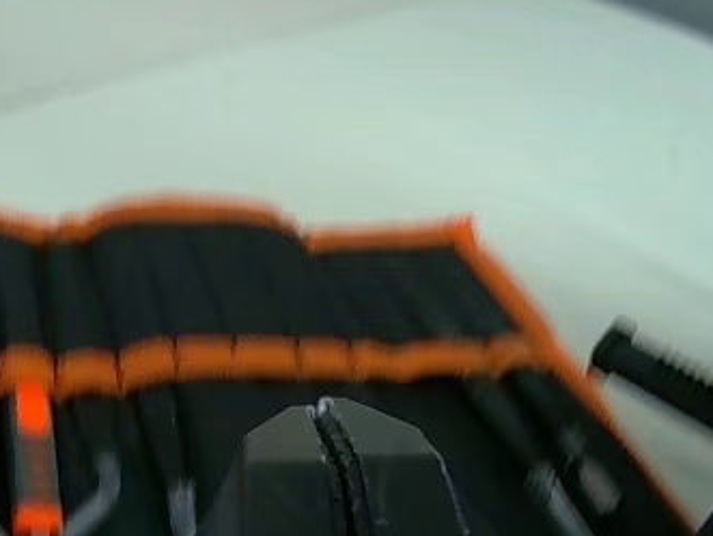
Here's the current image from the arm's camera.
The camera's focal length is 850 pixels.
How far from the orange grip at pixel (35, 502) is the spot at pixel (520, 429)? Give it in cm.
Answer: 13.2
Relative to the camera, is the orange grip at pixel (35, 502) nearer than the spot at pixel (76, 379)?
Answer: yes
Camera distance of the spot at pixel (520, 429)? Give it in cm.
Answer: 23.8
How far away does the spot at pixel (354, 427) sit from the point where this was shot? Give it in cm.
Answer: 8.0
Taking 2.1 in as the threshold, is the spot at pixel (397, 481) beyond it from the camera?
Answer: yes
